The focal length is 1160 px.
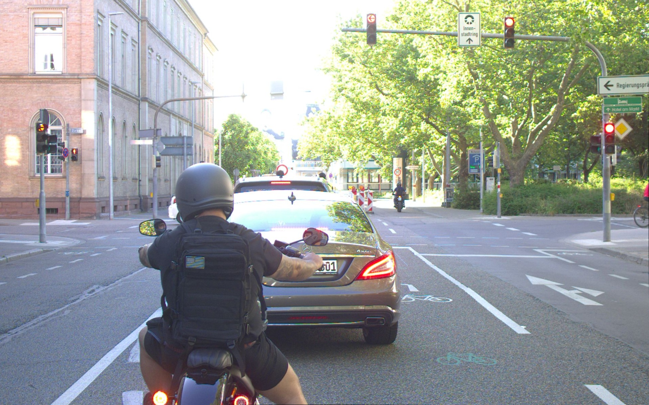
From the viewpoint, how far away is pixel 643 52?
162ft

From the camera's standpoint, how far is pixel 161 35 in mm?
62779

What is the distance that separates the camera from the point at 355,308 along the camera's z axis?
965 centimetres

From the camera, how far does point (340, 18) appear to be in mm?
75004

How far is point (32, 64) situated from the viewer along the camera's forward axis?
48343mm

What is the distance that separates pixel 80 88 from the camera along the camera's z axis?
48352 millimetres

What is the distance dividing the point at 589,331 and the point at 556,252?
14.5 meters

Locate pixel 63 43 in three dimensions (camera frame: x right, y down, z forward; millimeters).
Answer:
(-10845, -6467, 48589)

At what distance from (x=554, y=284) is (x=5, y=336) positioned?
9034 mm

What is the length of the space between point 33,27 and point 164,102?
50.0 feet

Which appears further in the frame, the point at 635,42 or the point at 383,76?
the point at 383,76

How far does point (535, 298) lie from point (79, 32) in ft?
119

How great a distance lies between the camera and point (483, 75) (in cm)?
5507

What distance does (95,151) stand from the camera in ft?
158

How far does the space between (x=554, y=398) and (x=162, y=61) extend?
5685 cm

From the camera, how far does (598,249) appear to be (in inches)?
1105

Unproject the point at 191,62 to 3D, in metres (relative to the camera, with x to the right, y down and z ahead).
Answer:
(-8.60, -8.91, 76.34)

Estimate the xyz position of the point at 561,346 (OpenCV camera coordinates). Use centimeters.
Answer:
(227, 140, 1099)

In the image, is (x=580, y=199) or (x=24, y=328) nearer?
(x=24, y=328)

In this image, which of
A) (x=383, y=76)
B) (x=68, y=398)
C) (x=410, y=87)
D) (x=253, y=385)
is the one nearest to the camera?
(x=253, y=385)

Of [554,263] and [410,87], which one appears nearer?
[554,263]

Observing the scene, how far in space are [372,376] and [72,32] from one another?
4165 centimetres

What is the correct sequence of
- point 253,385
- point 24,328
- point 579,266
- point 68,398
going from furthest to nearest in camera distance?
point 579,266
point 24,328
point 68,398
point 253,385
